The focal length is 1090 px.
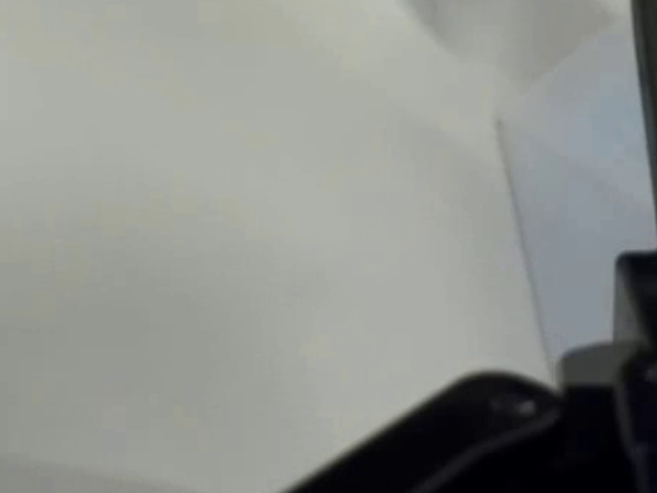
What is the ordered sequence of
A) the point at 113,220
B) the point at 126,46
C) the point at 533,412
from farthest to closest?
the point at 126,46, the point at 113,220, the point at 533,412

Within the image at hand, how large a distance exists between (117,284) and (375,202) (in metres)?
0.10

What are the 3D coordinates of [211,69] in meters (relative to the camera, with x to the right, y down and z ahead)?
(-0.026, -0.041, 0.258)

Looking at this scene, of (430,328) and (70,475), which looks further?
(430,328)

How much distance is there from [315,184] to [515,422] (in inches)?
6.32

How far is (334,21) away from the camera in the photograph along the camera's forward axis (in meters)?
0.31

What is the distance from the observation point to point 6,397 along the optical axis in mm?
183

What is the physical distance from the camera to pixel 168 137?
0.24 metres

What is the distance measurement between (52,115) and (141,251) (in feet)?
0.10

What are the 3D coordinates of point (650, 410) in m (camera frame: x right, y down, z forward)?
(0.035, 0.018, 0.116)

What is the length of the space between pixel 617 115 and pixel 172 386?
0.20m

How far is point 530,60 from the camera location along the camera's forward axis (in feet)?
1.36

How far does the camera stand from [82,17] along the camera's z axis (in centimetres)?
23.2

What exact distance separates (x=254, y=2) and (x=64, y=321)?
11.7 centimetres

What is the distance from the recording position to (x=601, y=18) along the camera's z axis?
1.670ft

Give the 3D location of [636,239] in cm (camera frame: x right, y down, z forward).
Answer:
(10.2, -0.2, 35.2)

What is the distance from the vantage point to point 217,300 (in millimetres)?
228

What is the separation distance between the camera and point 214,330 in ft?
0.73

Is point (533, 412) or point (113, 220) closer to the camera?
point (533, 412)

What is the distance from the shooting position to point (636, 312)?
0.15 meters

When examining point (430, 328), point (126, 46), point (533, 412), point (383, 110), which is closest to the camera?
point (533, 412)

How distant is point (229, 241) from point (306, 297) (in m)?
0.02

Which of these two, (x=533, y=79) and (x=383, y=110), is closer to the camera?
(x=383, y=110)
